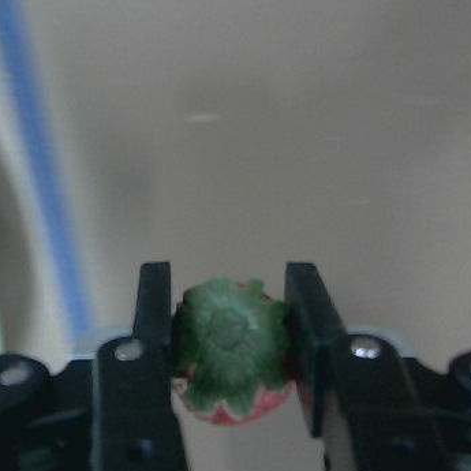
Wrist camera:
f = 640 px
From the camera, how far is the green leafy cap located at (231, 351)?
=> 13.0 centimeters
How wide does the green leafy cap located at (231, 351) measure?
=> 2.3 centimeters
